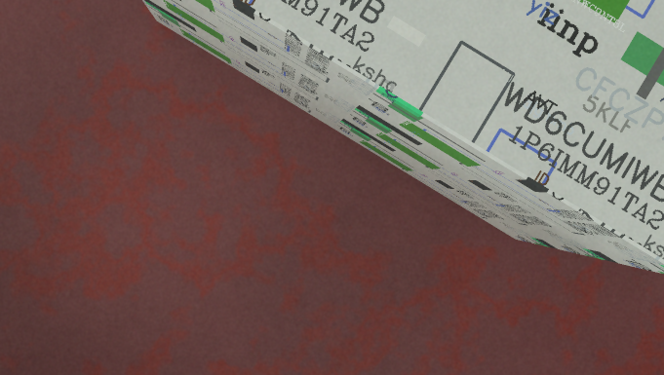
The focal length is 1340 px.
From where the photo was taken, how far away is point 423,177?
478 millimetres

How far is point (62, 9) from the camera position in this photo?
1.647ft

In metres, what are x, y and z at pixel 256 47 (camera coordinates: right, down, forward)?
(-0.021, -0.038, 0.367)

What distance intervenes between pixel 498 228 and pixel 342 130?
72mm

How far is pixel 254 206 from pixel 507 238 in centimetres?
9.7

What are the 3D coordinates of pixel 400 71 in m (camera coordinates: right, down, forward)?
(0.015, -0.025, 0.293)

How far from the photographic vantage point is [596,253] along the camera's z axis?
14.55 inches

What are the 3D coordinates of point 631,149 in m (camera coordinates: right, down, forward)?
(0.066, -0.008, 0.296)

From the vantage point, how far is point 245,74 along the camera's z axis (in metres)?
0.503

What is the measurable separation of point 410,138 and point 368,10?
0.250 feet

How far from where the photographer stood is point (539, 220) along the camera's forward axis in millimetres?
373

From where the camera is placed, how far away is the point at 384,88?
29.3cm

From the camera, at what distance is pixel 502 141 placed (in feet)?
0.966

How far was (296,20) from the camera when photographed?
0.292 metres

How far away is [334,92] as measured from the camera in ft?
1.180
